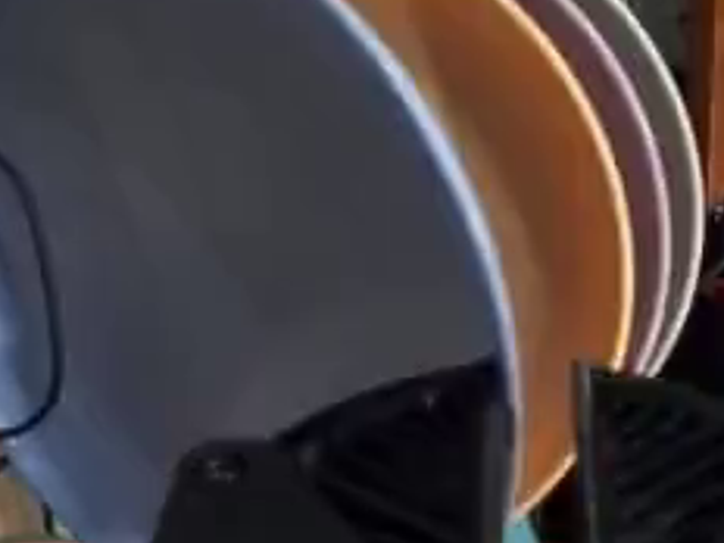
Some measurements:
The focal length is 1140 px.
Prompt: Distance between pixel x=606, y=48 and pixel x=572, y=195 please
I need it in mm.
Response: 39

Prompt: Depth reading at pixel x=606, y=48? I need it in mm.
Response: 272

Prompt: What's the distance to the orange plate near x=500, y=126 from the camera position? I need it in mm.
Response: 269

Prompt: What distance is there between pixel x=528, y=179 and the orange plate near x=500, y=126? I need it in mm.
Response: 14

